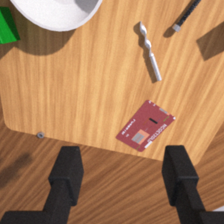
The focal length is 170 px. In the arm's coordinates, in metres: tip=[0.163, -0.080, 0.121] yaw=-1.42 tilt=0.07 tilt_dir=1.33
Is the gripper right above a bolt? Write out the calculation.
Bolt: at (188, 13)
Where the gripper would land: (128, 73)
Error right in the image ≈ 0.064 m
Error up in the image ≈ 0.069 m
Image right, in the arm's axes = (cos(yaw), sin(yaw)) = (cos(-1.42), sin(-1.42)) = (0.150, -0.989)
Image up, in the arm's axes = (-sin(yaw), cos(yaw)) = (0.989, 0.150)
Move = error right × image right + error up × image up = 0.064 × (0.150, -0.989) + 0.069 × (0.989, 0.150) = (0.078, -0.053) m
Target = tip + move = (0.163, -0.080) + (0.078, -0.053) = (0.241, -0.133) m
Length of the move = √(0.078² + (-0.053)²) = 0.094 m
Lined up (within 0.02 m)? 0.094 ≥ 0.02, so no
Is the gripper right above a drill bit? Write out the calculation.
Drill bit: at (150, 53)
Where the gripper would land: (128, 73)
Error right in the image ≈ 0.028 m
Error up in the image ≈ 0.028 m
Image right, in the arm's axes = (cos(yaw), sin(yaw)) = (cos(-1.42), sin(-1.42)) = (0.150, -0.989)
Image up, in the arm's axes = (-sin(yaw), cos(yaw)) = (0.989, 0.150)
Move = error right × image right + error up × image up = 0.028 × (0.150, -0.989) + 0.028 × (0.989, 0.150) = (0.032, -0.023) m
Target = tip + move = (0.163, -0.080) + (0.032, -0.023) = (0.195, -0.103) m
Length of the move = √(0.032² + (-0.023)²) = 0.039 m
Lined up (within 0.02 m)? 0.039 ≥ 0.02, so no
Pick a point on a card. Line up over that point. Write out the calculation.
Card: at (145, 126)
Where the gripper would land: (128, 73)
Error right in the image ≈ 0.026 m
Error up in the image ≈ -0.083 m
Image right, in the arm's axes = (cos(yaw), sin(yaw)) = (cos(-1.42), sin(-1.42)) = (0.150, -0.989)
Image up, in the arm's axes = (-sin(yaw), cos(yaw)) = (0.989, 0.150)
Move = error right × image right + error up × image up = 0.026 × (0.150, -0.989) + (-0.083) × (0.989, 0.150) = (-0.078, -0.038) m
Target = tip + move = (0.163, -0.080) + (-0.078, -0.038) = (0.085, -0.118) m
Length of the move = √((-0.078)² + (-0.038)²) = 0.087 m
Lined up before moving (within 0.02 m)? 0.087 ≥ 0.02, so no
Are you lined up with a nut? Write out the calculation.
Nut: at (40, 135)
Where the gripper would land: (128, 73)
Error right in the image ≈ -0.150 m
Error up in the image ≈ -0.106 m
Image right, in the arm's axes = (cos(yaw), sin(yaw)) = (cos(-1.42), sin(-1.42)) = (0.150, -0.989)
Image up, in the arm's axes = (-sin(yaw), cos(yaw)) = (0.989, 0.150)
Move = error right × image right + error up × image up = -0.150 × (0.150, -0.989) + (-0.106) × (0.989, 0.150) = (-0.127, 0.132) m
Target = tip + move = (0.163, -0.080) + (-0.127, 0.132) = (0.036, 0.052) m
Length of the move = √((-0.127)² + 0.132²) = 0.183 m
Lined up (within 0.02 m)? 0.183 ≥ 0.02, so no
